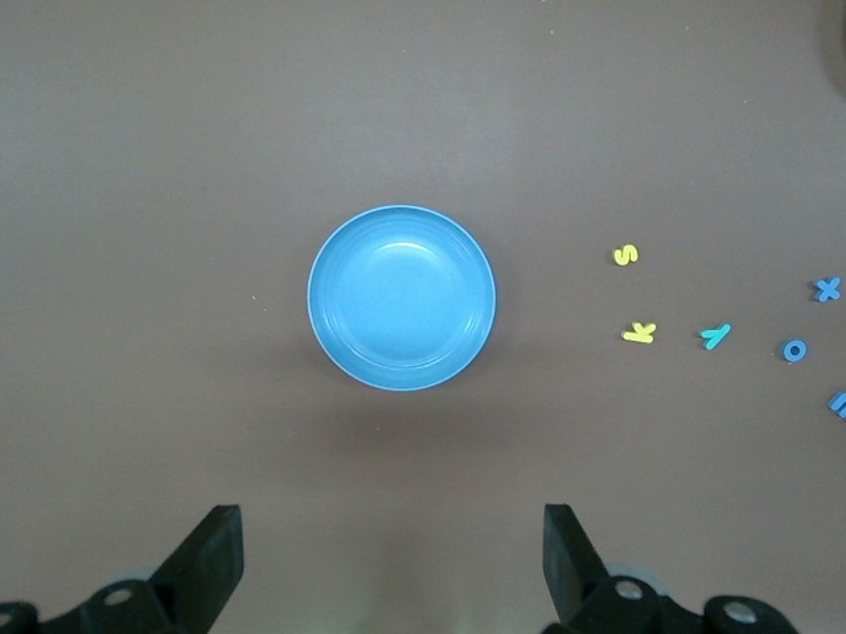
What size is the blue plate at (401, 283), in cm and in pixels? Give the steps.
Real size: about 19.6 cm
Edge pixels: (308, 297), (495, 297)
Apparent size = 495 - 308 = 187 px
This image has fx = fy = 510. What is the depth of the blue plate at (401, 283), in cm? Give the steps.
Distance from the camera = focal length * real size / apparent size = 510 * 19.6 / 187 = 53.5 cm
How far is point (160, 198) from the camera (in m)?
0.540
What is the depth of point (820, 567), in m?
0.622
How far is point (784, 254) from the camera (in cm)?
55.5
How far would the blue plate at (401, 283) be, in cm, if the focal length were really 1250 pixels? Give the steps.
Distance from the camera = focal length * real size / apparent size = 1250 * 19.6 / 187 = 131.0 cm
